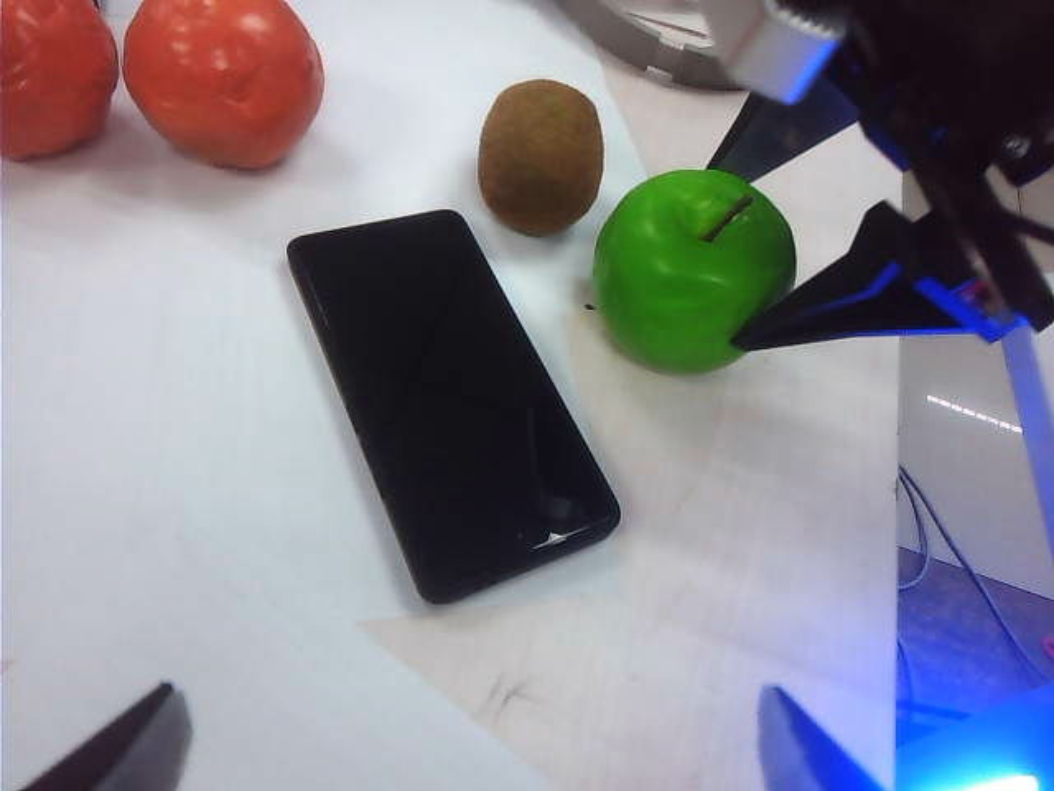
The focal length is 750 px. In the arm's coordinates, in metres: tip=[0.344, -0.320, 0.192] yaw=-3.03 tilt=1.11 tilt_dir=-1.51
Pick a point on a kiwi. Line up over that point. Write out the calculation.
Kiwi: pixel (542, 157)
Spot straight below the gripper: below the picture
Gap right in the picture ≈ 0.016 m
Gap up in the picture ≈ 0.244 m
Picture right, in the arm's axes = (cos(yaw), sin(yaw)) = (cos(-3.03), sin(-3.03)) = (-0.994, -0.111)
Picture up, in the arm's axes = (-sin(yaw), cos(yaw)) = (0.111, -0.994)
Move = gap right * picture right + gap up * picture up = 0.016 * (-0.994, -0.111) + 0.244 * (0.111, -0.994) = (0.011, -0.244) m
Target = tip + move = (0.344, -0.320) + (0.011, -0.244) = (0.355, -0.564) m
Length of the move = sqrt(0.011^2 + (-0.244)^2) = 0.244 m
Lined up before moving (within 0.02 m)? 0.244 >= 0.02, so no
